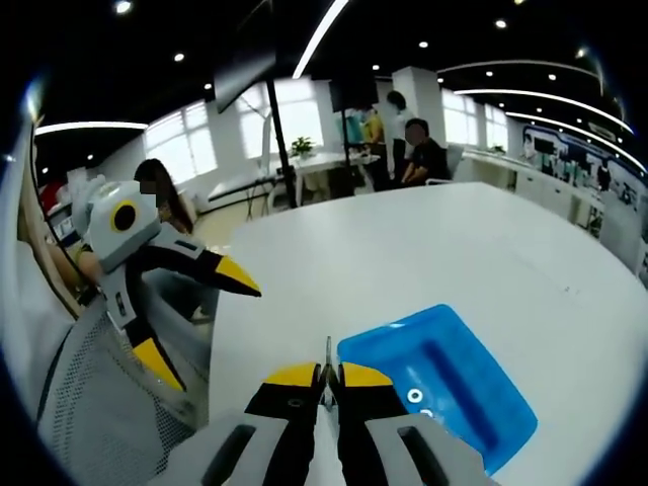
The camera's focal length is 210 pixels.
Operator: How far is the point at (299, 211) from where the picture was taken in inches?
Robot: 26.5 inches
Operator: Out of the washer seen at (414, 394) and the point at (427, 181), which is closer in?
Robot: the washer seen at (414, 394)
Operator: What's the z-distance of the point at (342, 353) from the camera in inches?
Robot: 6.8 inches
Operator: Could you tell me how far apart the washer seen at (414, 394) and the point at (487, 341) really are in inches?
Robot: 4.7 inches
Operator: Would you say the point at (442, 116) or the point at (487, 341) is farther from the camera?
Robot: the point at (442, 116)
Operator: Let me check the distance from the point at (342, 353) to the point at (427, 181). Answer in inches.
Robot: 74.9 inches
Operator: Can you tell how far the point at (481, 269) is from the camera in inches?
Robot: 12.1 inches
Operator: Depth to the point at (240, 167), please. Answer in inches.
Robot: 134.1 inches
